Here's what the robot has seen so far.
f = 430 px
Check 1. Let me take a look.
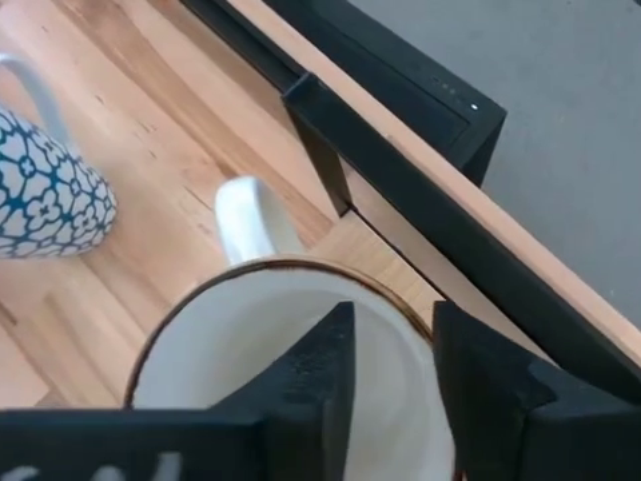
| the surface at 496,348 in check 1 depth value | 7.6 centimeters |
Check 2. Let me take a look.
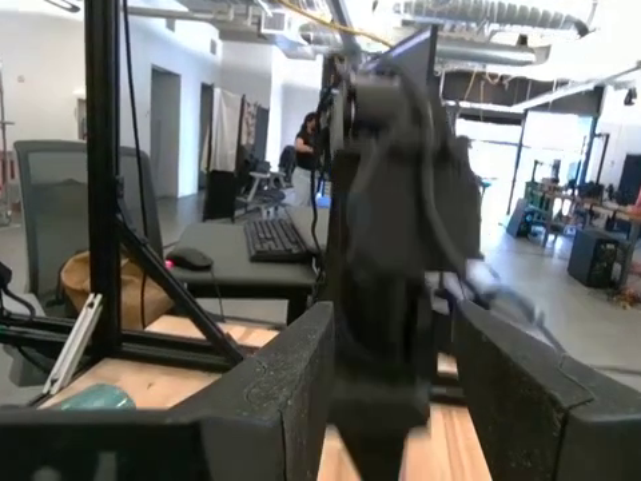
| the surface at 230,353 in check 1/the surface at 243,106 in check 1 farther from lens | the surface at 243,106 in check 1 |
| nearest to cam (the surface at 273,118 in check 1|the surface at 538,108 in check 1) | the surface at 273,118 in check 1 |
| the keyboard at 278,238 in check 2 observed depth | 127.7 centimeters |
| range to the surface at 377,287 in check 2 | 19.8 centimeters |
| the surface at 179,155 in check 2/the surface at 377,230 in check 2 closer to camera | the surface at 377,230 in check 2 |
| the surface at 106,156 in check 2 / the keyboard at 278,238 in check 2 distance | 66.2 centimeters |
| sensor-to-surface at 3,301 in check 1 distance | 32.1 centimeters |
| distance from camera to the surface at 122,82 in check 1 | 33.8 centimeters |
